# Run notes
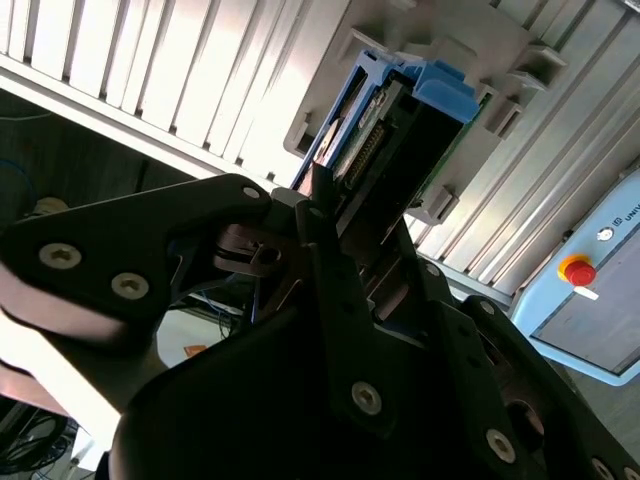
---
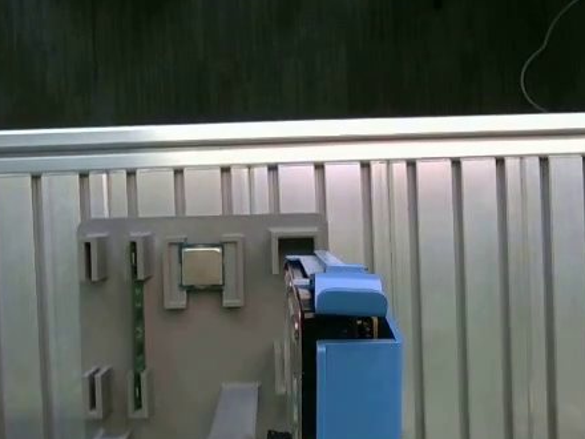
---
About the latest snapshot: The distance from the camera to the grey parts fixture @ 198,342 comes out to 43.6 centimeters.
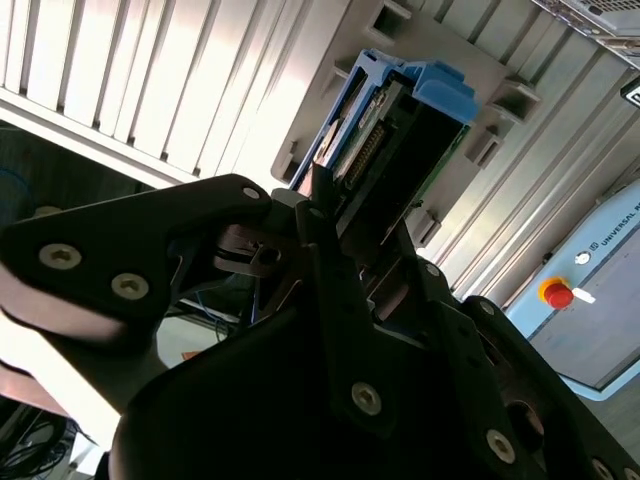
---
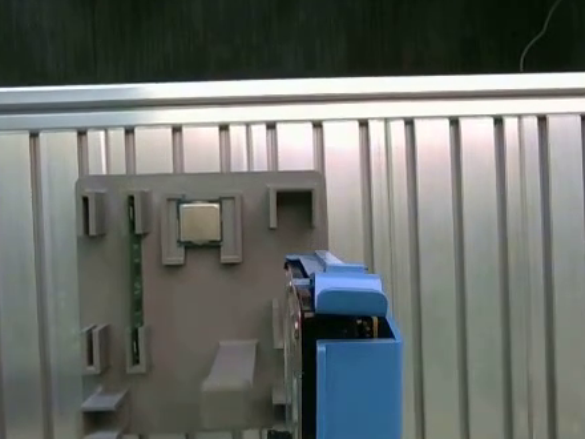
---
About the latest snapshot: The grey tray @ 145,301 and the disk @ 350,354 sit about 34.5 centimeters from each other.
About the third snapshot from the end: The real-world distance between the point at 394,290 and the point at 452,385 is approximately 9.8 centimeters.
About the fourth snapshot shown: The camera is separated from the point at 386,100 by 45.3 centimeters.
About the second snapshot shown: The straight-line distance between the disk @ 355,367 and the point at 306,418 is 1.8 centimeters.
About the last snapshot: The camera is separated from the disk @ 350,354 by 11.9 centimeters.
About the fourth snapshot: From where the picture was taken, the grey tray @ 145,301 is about 43.5 centimeters away.
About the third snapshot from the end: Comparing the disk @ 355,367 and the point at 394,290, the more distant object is the point at 394,290.
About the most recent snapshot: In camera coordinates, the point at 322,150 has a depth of 45.0 centimeters.
